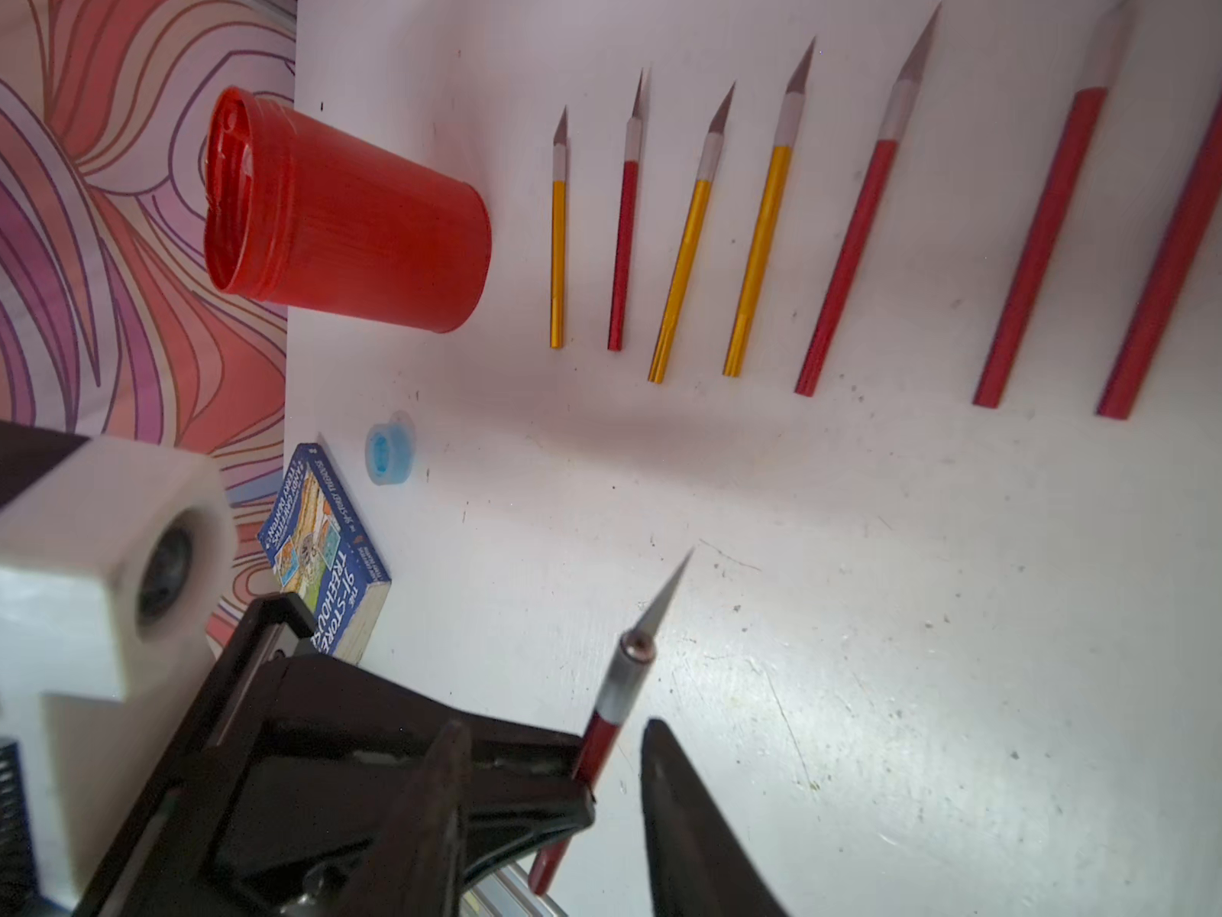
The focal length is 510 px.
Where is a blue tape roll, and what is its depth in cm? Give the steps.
Pixel: (390, 449)
Opposite edges: (389, 422), (389, 484)
Apparent size = 484 - 422 = 62 px
True size ≈ 5.0 cm
Depth = focal length × true size / apparent size = 510 × 5.0 / 62 = 41.1 cm
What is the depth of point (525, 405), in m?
0.349
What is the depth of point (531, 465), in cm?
34.5
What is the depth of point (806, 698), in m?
0.229
